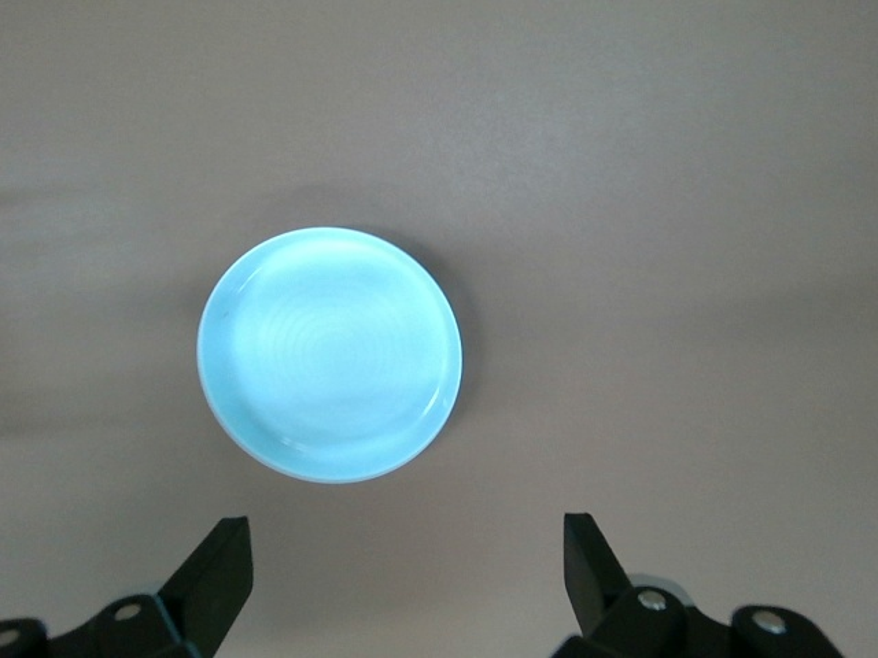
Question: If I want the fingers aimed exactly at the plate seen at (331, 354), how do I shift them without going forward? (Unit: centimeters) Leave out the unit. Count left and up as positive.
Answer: 6.8, 1.7

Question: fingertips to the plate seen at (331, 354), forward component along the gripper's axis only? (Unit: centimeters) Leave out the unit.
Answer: 22.7

